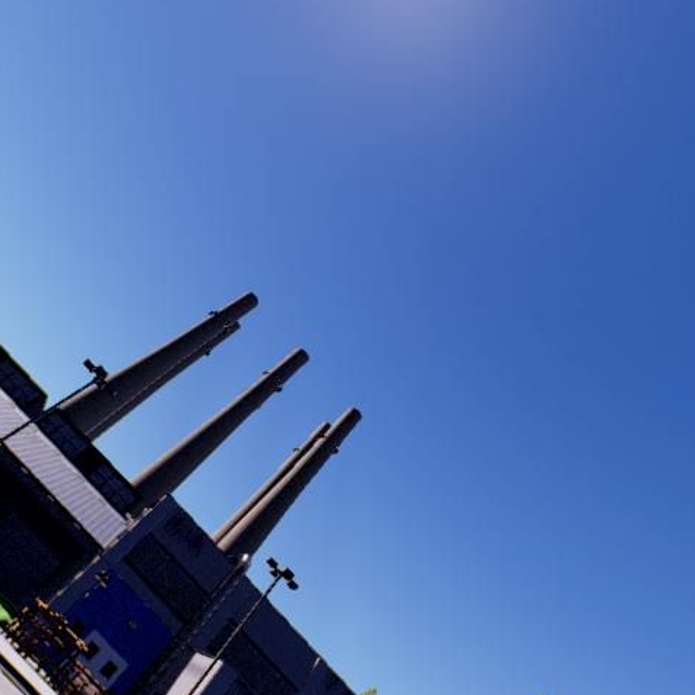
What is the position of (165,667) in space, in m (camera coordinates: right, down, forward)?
(-10.54, 18.89, 30.89)

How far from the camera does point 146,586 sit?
3287cm

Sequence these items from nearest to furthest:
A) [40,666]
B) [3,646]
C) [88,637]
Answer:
[3,646], [40,666], [88,637]

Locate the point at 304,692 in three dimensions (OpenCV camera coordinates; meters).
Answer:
(-2.61, 23.41, 34.69)

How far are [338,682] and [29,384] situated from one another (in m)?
34.4

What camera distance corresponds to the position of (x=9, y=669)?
63.0 ft

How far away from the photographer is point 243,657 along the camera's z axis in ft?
112

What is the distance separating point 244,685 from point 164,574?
1022cm

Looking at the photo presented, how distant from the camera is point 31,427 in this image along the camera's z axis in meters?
39.0

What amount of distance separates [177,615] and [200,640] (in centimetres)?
219

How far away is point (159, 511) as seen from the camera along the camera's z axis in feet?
113

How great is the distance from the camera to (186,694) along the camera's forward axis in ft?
89.0

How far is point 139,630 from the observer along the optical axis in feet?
105

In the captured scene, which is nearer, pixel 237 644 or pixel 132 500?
pixel 237 644

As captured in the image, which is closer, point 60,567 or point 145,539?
point 145,539

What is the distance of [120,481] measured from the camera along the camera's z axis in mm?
43582

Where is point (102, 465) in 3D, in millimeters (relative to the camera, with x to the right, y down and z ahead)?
(-20604, 9751, 43365)

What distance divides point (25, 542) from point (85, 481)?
201 inches

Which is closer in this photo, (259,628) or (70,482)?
(259,628)

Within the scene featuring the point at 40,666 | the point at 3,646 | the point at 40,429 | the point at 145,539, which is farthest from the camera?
the point at 40,429

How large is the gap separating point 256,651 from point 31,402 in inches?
1071

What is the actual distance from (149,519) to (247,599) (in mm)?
8875

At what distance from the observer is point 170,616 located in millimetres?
32872
